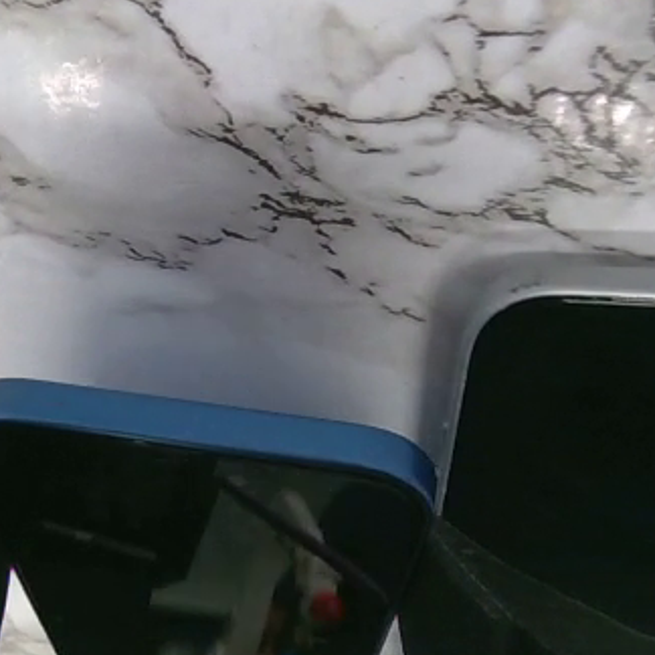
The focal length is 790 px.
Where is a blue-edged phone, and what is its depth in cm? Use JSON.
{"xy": [213, 556], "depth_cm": 13.1}
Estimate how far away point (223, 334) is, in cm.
14.2
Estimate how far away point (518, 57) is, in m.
0.11
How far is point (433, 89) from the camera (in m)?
0.11
